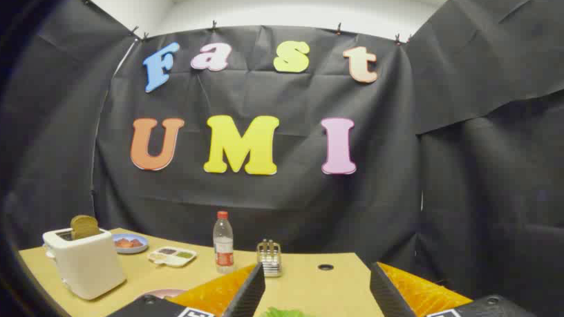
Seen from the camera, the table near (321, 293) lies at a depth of 48.9 centimetres.
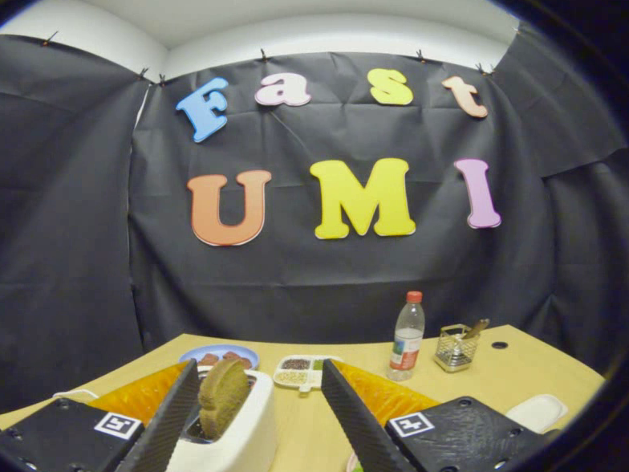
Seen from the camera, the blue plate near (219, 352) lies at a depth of 58.7 centimetres.
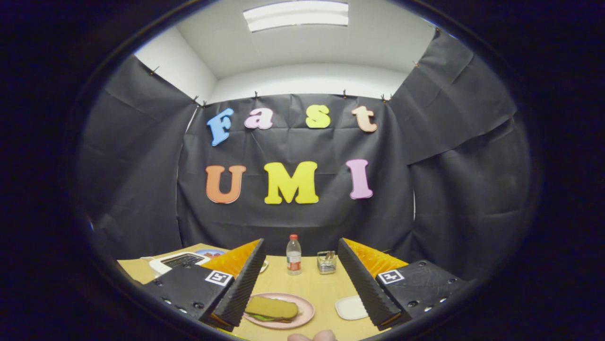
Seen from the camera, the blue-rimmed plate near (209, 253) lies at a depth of 58.2 centimetres.
